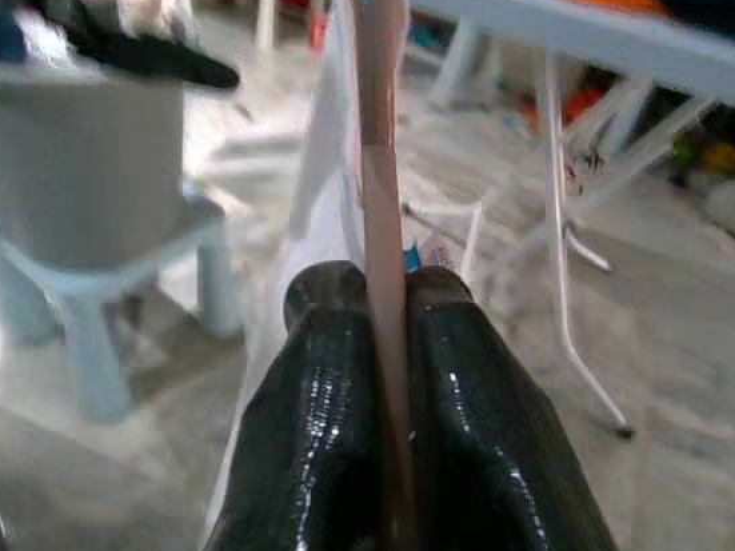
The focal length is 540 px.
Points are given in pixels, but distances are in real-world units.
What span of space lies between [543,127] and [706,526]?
752 millimetres

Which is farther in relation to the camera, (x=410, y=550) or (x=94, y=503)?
(x=94, y=503)

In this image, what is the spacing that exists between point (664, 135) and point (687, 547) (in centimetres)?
68.3

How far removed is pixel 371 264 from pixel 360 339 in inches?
0.60

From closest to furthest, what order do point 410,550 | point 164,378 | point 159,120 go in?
1. point 410,550
2. point 159,120
3. point 164,378

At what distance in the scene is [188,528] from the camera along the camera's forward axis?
2.733 feet

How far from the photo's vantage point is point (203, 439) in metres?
0.926

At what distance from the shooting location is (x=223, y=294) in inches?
40.23

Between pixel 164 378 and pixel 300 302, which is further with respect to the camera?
pixel 164 378

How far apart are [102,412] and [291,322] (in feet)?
3.132

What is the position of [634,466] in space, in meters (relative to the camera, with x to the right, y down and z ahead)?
(0.505, 0.361, 1.019)

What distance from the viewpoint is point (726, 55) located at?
1.841ft

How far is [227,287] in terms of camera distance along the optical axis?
1.020 m

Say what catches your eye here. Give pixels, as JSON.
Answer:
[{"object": "thin pinkish wooden hanger", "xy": [378, 122]}]

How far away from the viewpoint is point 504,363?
0.065 metres

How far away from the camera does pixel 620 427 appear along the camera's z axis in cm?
106.0

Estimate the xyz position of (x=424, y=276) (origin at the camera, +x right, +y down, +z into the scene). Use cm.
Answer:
(0.8, 0.0, 8.1)

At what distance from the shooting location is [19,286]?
929 millimetres
